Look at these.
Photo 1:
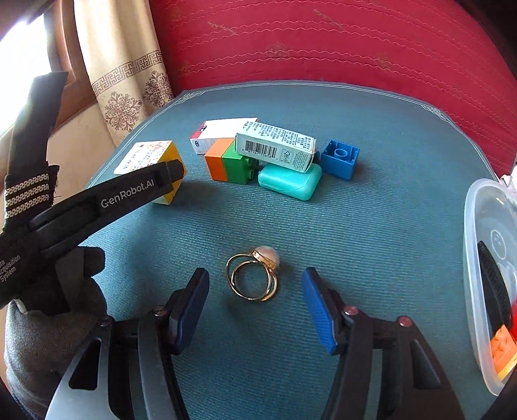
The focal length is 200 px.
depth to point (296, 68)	43.3 cm
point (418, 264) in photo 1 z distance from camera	11.0 cm
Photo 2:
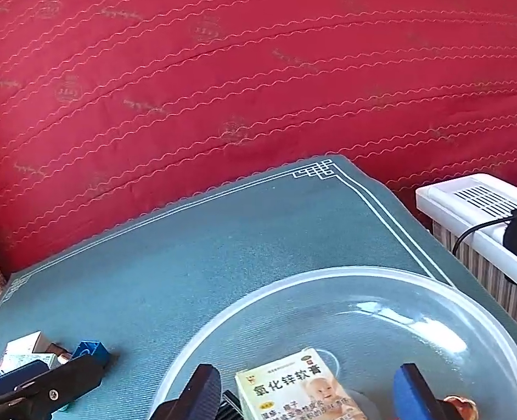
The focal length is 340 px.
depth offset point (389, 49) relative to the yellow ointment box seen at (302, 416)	53.2 cm
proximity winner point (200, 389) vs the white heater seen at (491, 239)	Point (200, 389)
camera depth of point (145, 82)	63.7 cm
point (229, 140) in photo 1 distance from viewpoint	18.3 cm
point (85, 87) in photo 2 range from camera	62.4 cm
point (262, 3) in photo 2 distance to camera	61.4 cm
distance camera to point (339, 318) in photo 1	6.9 cm
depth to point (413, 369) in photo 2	9.5 cm
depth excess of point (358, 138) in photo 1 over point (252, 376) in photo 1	12.3 cm
